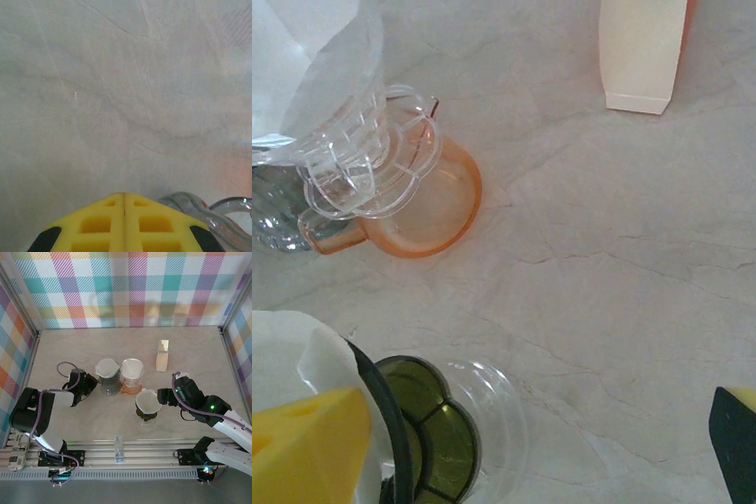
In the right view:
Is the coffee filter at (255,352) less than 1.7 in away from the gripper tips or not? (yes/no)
No.
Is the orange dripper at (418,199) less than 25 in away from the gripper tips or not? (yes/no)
Yes.
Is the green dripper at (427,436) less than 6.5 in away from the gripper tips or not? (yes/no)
Yes.
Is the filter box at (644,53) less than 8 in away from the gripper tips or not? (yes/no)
No.
